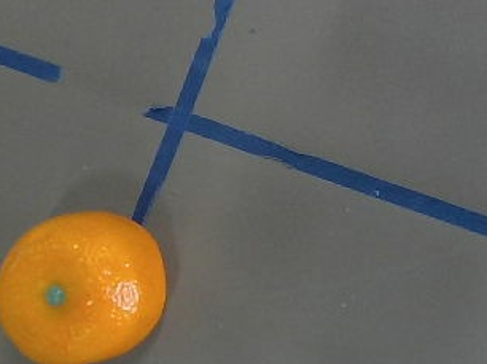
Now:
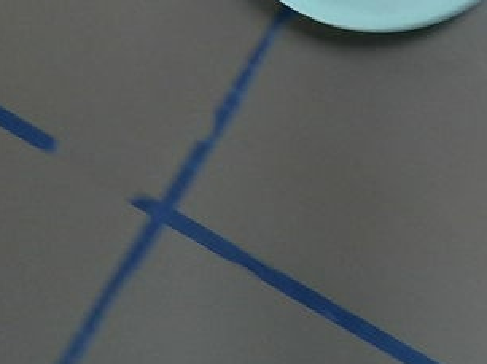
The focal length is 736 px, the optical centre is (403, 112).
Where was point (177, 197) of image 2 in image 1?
[192, 101]
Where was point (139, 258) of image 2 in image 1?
[164, 171]
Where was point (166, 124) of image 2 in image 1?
[167, 30]
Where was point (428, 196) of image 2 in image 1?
[452, 44]
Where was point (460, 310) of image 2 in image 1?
out of view
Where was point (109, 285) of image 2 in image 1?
[138, 205]
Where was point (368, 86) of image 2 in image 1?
out of view
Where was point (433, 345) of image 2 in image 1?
out of view
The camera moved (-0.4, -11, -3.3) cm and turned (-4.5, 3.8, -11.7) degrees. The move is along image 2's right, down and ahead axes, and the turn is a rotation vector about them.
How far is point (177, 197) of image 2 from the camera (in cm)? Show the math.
Match in image 1: (192, 101)
Lens distortion: small
Without the rotation = (192, 101) rotated by (4.5, -3.8, 11.7) degrees = (150, -6)
Shift in y = -6 − 197 = -203 px
Pixels from centre = -6 − 112 = -118 px
Depth = (focal length × move down − pixels from centre × move ahead) ÷ shift = (736 × (-11) − (-118) × (-3.3)) ÷ (-203) = (-8096 − 389.4) ÷ (-203) = -8485.4 ÷ (-203) = 41.8 cm
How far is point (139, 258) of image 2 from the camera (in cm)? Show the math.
Match in image 1: (164, 171)
Lens distortion: small
Without the rotation = (164, 171) rotated by (4.5, -3.8, 11.7) degrees = (108, 58)
Shift in y = 58 − 258 = -200 px
Pixels from centre = 58 − 112 = -54 px
Depth = (focal length × move down − pixels from centre × move ahead) ÷ shift = (736 × (-11) − (-54) × (-3.3)) ÷ (-200) = (-8096 − 178.2) ÷ (-200) = -8274.2 ÷ (-200) = 41.4 cm
